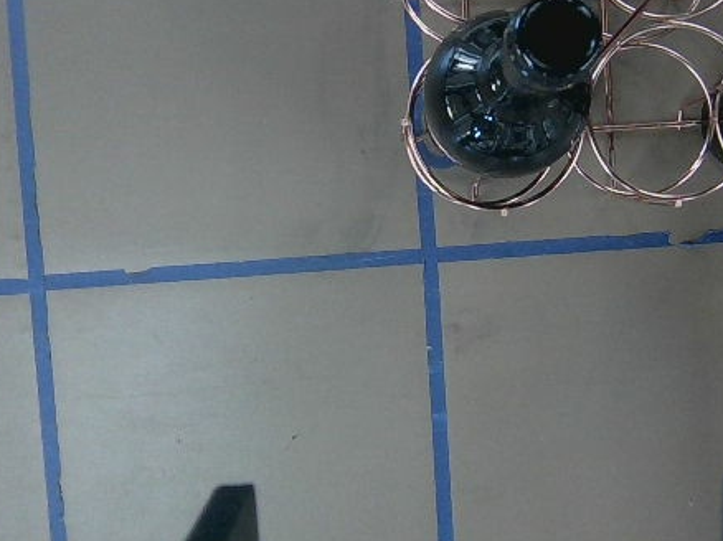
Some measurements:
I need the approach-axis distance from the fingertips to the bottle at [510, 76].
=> 10.2 centimeters
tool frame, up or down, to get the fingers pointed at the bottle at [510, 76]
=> up
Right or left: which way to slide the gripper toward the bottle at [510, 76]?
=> right
